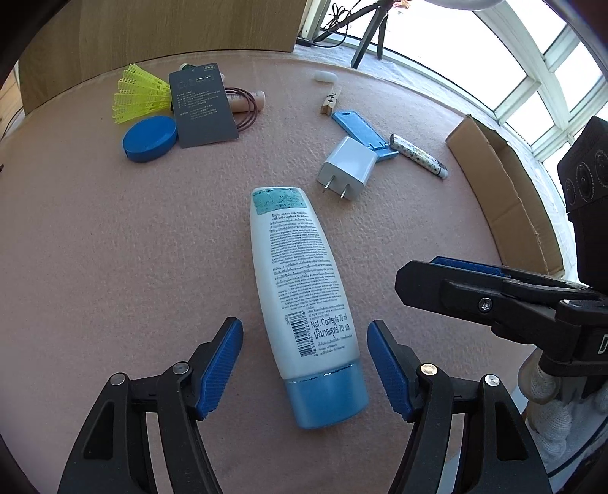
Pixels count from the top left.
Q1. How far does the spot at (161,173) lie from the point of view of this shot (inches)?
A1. ~5.7 inches

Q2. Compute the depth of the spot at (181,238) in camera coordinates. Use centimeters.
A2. ~13.4 centimeters

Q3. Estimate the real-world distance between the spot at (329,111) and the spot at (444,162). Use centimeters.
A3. ~17.0 centimeters

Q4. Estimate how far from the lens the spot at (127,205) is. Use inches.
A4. ~5.1 inches

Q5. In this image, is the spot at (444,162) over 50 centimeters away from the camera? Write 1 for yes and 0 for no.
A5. 0

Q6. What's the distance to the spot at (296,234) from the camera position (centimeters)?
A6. ~12.3 centimeters

